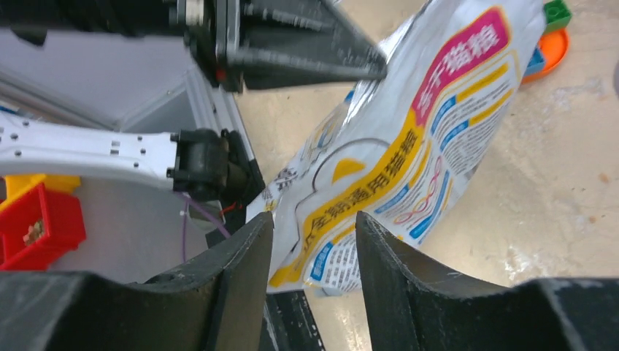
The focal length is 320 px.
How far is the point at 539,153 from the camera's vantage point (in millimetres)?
392

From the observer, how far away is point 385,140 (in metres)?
0.201

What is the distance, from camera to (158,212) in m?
0.581

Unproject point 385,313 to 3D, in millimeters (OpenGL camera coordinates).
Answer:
(19, -37, -88)

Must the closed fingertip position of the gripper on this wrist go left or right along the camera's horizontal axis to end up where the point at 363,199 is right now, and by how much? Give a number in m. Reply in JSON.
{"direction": "right", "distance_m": 0.036}

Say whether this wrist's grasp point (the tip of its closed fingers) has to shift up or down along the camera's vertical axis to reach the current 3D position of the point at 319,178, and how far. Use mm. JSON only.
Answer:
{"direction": "up", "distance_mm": 27}

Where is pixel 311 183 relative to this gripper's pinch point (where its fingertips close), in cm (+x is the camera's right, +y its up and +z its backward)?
(-0.1, 2.4, -5.6)

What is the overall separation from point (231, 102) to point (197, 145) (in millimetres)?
214

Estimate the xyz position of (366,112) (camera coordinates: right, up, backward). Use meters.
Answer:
(0.030, 0.039, -0.185)

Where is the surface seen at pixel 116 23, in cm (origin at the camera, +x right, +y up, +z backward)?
(-10.3, 8.1, -16.1)

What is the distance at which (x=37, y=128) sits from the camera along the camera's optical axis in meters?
0.343

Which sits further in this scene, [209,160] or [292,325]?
[292,325]

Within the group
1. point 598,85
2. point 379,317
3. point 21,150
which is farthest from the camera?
point 598,85

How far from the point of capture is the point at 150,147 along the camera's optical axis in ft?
1.258

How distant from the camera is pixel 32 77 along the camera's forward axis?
0.544 m

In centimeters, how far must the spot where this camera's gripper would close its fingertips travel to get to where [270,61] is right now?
8.8

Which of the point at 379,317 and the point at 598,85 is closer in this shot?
the point at 379,317

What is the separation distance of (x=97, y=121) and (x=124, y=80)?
0.113 m

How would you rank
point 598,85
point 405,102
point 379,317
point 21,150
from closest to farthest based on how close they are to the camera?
point 379,317 < point 405,102 < point 21,150 < point 598,85

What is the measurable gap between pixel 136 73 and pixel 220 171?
0.356 meters

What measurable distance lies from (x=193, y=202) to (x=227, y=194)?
0.093 metres

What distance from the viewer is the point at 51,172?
0.364 meters

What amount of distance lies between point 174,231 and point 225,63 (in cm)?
47.3

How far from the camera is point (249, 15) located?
0.158 metres

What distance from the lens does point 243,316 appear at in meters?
0.093

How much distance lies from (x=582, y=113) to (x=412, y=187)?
0.300 m

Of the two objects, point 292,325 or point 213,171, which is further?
point 292,325
